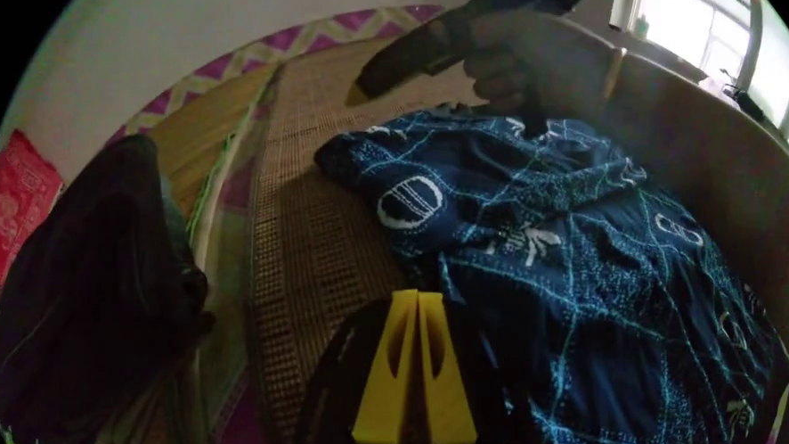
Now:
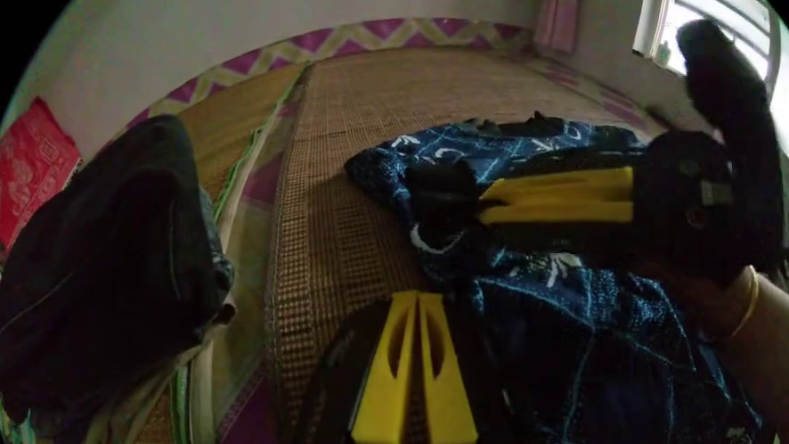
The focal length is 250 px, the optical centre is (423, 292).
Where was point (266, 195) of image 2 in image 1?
[241, 200]
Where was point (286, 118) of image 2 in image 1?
[259, 119]
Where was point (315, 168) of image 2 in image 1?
[287, 167]
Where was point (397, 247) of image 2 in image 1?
[369, 238]
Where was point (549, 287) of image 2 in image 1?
[528, 267]
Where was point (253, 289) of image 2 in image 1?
[233, 295]
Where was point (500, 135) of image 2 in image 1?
[474, 117]
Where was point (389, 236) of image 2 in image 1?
[361, 229]
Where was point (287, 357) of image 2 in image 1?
[268, 360]
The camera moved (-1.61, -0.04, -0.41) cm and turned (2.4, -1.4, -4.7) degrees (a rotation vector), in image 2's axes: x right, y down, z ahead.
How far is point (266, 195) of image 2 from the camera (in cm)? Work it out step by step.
Same point in image 1: (241, 200)
Lens distortion: too large to triangulate
Depth by eye ≈ 30.3 cm
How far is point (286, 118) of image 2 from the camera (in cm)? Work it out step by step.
Same point in image 1: (259, 119)
Lens distortion: too large to triangulate
Depth by eye ≈ 46.9 cm
